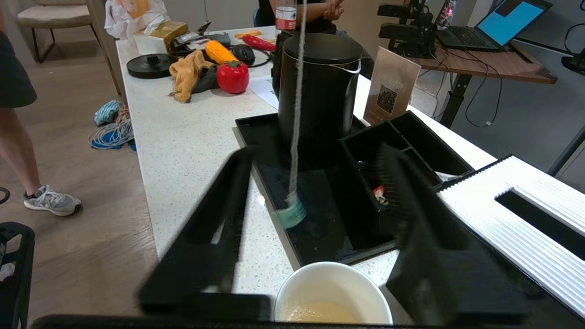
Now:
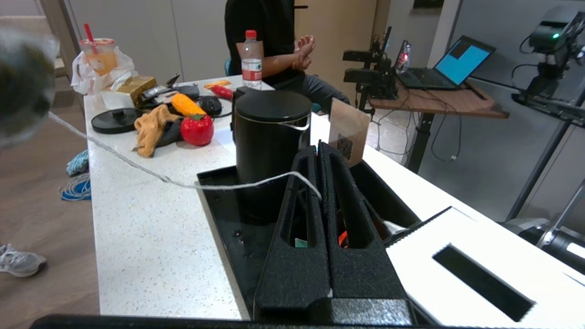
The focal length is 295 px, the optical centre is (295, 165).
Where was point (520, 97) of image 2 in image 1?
[572, 60]
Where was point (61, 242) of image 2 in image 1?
[93, 187]
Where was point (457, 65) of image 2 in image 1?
[503, 24]
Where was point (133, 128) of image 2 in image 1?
[168, 73]
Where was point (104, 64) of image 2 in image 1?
[137, 6]
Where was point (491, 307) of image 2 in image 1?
[559, 245]
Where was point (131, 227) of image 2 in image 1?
[174, 166]
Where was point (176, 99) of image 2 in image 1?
[209, 46]
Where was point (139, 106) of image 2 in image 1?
[172, 52]
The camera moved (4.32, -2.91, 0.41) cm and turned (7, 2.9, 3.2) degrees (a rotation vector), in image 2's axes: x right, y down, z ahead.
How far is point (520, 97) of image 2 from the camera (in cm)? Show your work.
Match in image 1: (572, 60)
Lens distortion: small
Corrected for the turn = (572, 60) rotated by (-7, -2.9, -3.2) degrees = (531, 89)
Parallax in x = 531 - 520 = 11 px
Pixels from centre = 531 - 295 = 236 px
Depth = (focal length * move right - pixels from centre * move ahead) / parallax = (295 * 4.32 - 236 * 0.41) / 11 = (1274.4 - 96.76) / 11 = 1177.64 / 11 = 107.1 cm
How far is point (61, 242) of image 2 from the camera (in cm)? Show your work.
Match in image 1: (93, 187)
Lens distortion: small
Corrected for the turn = (93, 187) rotated by (-7, -2.9, -3.2) degrees = (69, 238)
Parallax in x = 69 - 61 = 8 px, too small to triangulate
Depth by eye ~ 157.9 cm
